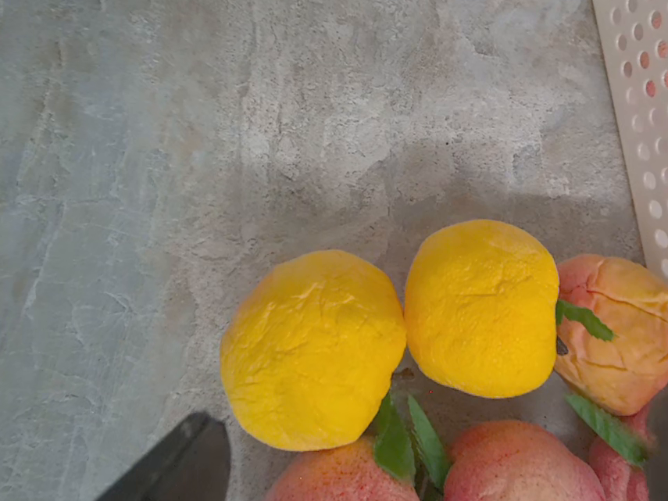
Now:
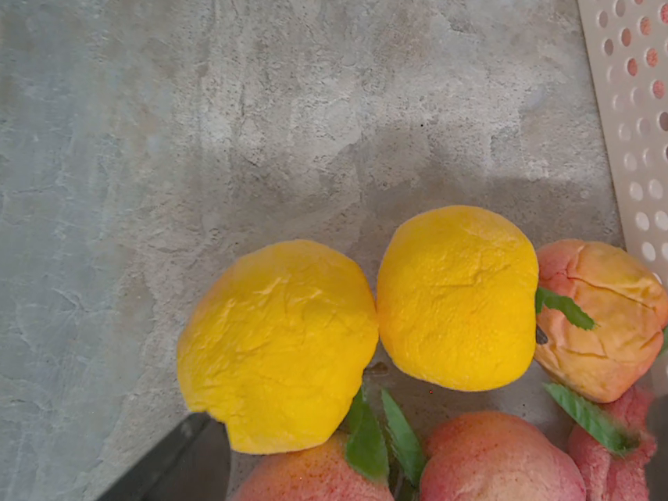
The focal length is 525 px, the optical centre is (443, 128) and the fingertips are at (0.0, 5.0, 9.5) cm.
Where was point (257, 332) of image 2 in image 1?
[295, 333]
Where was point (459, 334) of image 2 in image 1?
[482, 341]
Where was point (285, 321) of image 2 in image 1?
[321, 324]
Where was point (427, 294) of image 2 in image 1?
[452, 302]
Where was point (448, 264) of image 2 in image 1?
[472, 274]
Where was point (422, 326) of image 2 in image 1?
[447, 332]
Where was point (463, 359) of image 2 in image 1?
[486, 365]
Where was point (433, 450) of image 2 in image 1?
[457, 455]
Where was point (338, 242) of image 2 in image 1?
[367, 253]
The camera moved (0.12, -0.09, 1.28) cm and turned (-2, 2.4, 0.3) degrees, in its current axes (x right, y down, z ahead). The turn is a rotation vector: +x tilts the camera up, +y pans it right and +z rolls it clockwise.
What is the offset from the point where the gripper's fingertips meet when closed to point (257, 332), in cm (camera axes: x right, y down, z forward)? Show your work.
Match in image 1: (295, 333)
Lens distortion: small
Without the rotation = (295, 333) rotated by (2, -2.4, -0.3) degrees = (274, 315)
Parallax in x = 274 − 257 = 17 px
Pixels from centre = 274 − 443 = -169 px
Depth = (focal length × move right − pixels from centre × move ahead) ÷ parallax = (525 × 0.12 − (-169) × 1.28) ÷ 17 = (63 − (-216.32)) ÷ 17 = 279.32 ÷ 17 = 16.4 cm
Right of the camera ≈ -5.8 cm
Down from the camera ≈ 5.9 cm
From the fingertips = (right, down, depth) − fingertips = (-5.8, 5.9, 16.4) − (0.0, 5.0, 9.5) = (-5.8, 0.9, 6.9) cm
Between the fingers? no
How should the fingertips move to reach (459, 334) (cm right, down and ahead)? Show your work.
Match in image 1: (482, 341)
Lens distortion: small
Without the rotation = (482, 341) rotated by (2, -2.4, -0.3) degrees = (461, 319)
Parallax in y = 319 − 334 = -15 px
Pixels from centre = 319 − 128 = 191 px
Depth = (focal length × move down − pixels from centre × move ahead) ÷ parallax = (525 × (-0.09) − 191 × 1.28) ÷ (-15) = (-47.25 − 244.48) ÷ (-15) = -291.73 ÷ (-15) = 19.4 cm
Right of the camera ≈ 0.6 cm
Down from the camera ≈ 7.1 cm
From the fingertips = (right, down, depth) − fingertips = (0.6, 7.1, 19.4) − (0.0, 5.0, 9.5) = (0.6, 2.1, 9.9) cm
Between the fingers? no
